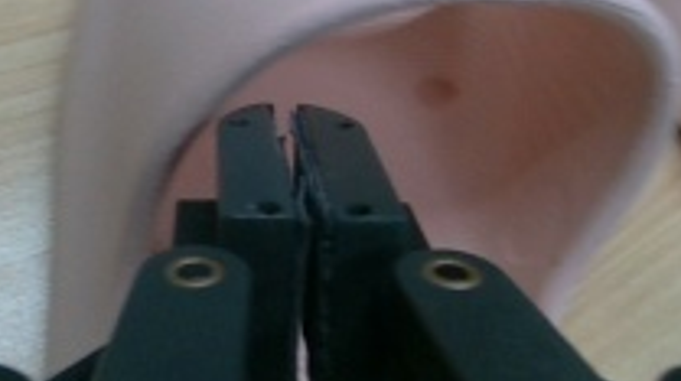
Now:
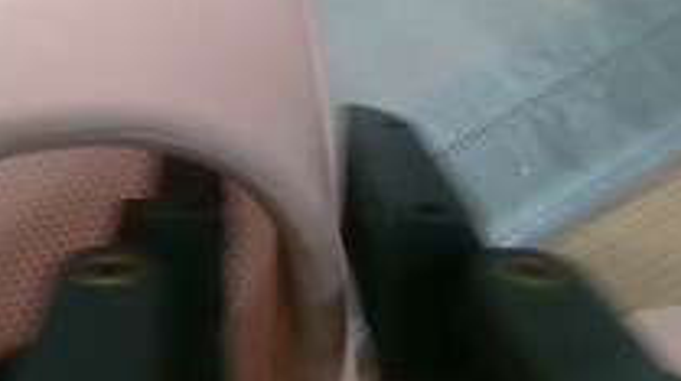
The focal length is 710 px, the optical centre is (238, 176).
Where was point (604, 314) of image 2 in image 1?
on the gripper
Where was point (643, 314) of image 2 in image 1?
out of view
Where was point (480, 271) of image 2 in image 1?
on the gripper
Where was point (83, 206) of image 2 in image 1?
out of view
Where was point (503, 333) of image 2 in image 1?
on the gripper
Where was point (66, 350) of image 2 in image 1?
on the gripper
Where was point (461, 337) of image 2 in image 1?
on the gripper
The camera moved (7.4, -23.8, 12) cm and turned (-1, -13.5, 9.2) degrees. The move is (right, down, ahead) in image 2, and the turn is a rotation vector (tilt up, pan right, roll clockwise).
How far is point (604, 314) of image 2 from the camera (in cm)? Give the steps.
In image 1: it moves with the camera, so can't triangulate
Estimated depth ≈ 6.9 cm
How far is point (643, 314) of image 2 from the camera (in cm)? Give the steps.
In image 1: out of view, so can't triangulate
Estimated depth ≈ 14.2 cm
